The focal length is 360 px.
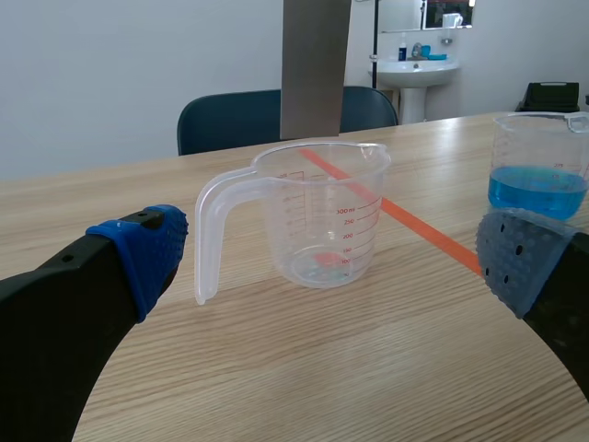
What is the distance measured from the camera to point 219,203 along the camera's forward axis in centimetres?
21.9

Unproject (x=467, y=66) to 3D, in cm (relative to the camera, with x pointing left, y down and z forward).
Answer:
(-99.1, -93.7, 208.7)

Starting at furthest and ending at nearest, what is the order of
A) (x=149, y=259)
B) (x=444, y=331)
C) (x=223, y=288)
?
(x=223, y=288), (x=444, y=331), (x=149, y=259)

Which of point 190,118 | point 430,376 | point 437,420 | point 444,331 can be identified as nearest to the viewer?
point 437,420

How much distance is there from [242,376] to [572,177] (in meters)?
0.299

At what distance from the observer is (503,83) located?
215.0 cm

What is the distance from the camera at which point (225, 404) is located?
0.178 metres

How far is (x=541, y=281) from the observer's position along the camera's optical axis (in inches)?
3.24

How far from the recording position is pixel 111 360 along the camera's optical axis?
0.207m

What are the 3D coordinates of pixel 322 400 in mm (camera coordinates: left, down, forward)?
(-12, 85, 178)

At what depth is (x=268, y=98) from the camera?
715mm

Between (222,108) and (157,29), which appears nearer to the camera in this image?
(222,108)

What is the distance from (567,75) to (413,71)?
3.342 ft

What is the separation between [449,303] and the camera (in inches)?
9.33

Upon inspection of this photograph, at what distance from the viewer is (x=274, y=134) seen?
0.706m

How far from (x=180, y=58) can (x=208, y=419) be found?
1.061 m

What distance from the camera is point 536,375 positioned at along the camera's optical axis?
18.4 centimetres

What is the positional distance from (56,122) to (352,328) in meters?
1.045

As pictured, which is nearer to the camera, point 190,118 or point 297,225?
point 297,225

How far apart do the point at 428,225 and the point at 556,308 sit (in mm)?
266

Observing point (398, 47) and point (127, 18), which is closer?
point (127, 18)

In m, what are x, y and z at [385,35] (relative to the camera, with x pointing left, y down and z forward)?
(-0.486, -1.070, 1.998)

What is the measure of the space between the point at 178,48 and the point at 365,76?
0.947 metres
